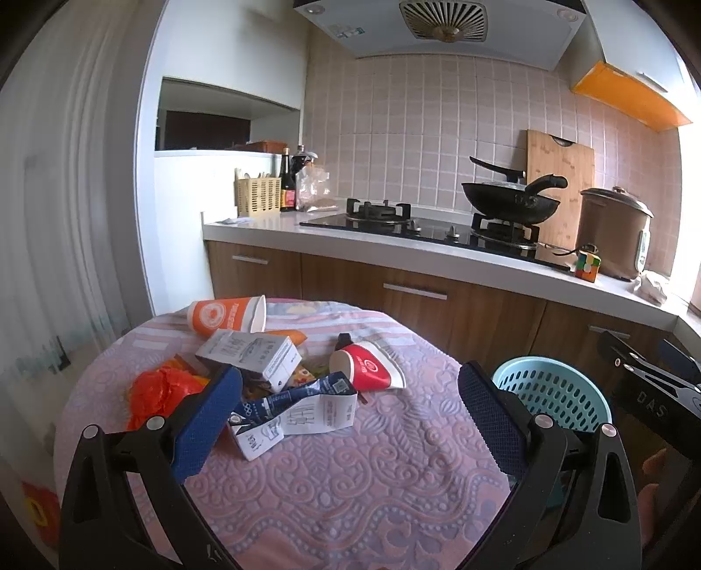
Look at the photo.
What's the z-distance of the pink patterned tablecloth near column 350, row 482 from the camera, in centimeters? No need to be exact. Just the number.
20
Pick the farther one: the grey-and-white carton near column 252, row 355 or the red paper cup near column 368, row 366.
red paper cup
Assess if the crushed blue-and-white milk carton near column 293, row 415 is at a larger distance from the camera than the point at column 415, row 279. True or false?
False.
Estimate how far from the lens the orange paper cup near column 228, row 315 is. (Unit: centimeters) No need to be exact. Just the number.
36
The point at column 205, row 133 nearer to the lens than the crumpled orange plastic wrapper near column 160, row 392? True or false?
False.
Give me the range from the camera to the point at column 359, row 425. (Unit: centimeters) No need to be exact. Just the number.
27
